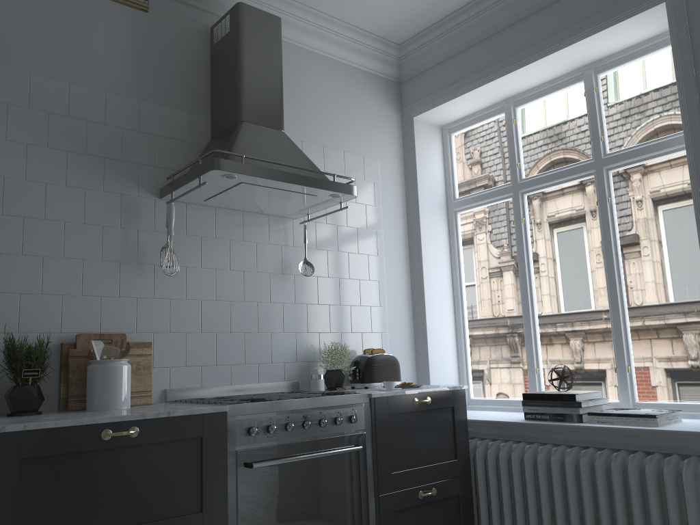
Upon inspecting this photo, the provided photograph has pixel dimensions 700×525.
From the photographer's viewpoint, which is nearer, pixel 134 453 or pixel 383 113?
pixel 134 453

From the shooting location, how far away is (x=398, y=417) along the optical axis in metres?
3.05

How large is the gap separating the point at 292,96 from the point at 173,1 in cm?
84

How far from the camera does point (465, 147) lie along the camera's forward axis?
14.2 ft

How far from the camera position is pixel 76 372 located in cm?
260

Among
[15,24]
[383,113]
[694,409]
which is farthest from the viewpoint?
[383,113]

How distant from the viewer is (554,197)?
376 cm

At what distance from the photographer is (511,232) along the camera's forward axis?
157 inches

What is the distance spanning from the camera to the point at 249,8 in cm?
320

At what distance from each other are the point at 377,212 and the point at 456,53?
1.16 metres

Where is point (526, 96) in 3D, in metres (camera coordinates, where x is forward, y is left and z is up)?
(3.94, -1.14, 1.08)

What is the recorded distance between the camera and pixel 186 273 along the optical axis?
3.08m

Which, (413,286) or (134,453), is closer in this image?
(134,453)

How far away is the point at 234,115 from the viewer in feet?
10.2

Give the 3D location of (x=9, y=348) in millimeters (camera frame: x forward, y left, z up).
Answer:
(2395, 1346, -339)

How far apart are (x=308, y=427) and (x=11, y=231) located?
153 cm

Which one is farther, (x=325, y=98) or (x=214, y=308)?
(x=325, y=98)

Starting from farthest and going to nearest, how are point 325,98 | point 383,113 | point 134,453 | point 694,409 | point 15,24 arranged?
point 383,113 → point 325,98 → point 694,409 → point 15,24 → point 134,453

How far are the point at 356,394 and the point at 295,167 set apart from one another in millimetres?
1127

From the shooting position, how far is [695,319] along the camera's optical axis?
3088 millimetres

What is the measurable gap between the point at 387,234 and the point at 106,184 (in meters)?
1.84

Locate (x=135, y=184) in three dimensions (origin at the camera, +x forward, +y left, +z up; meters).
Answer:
(2.98, 1.05, 0.38)

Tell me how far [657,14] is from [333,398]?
8.29ft
